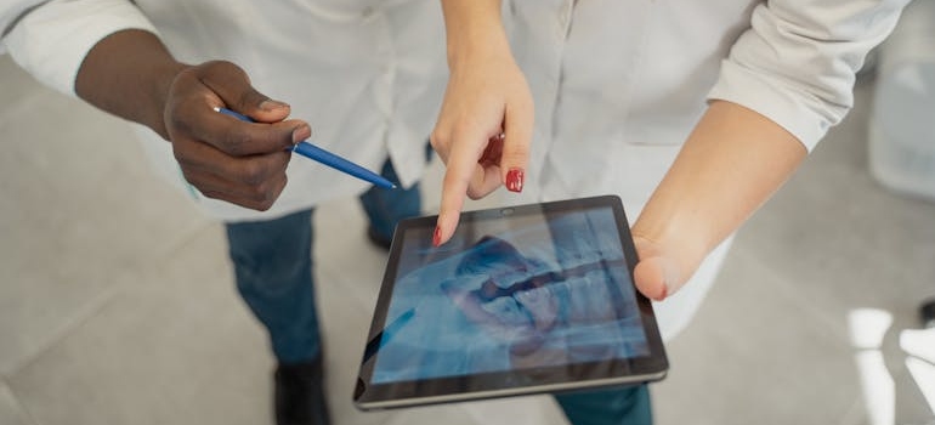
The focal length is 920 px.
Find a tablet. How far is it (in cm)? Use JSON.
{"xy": [509, 307], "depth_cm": 58.4}
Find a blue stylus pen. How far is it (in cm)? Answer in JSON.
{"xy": [326, 157], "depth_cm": 59.4}
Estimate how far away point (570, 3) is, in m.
0.609
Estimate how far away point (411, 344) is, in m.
0.570
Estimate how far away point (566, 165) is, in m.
0.719
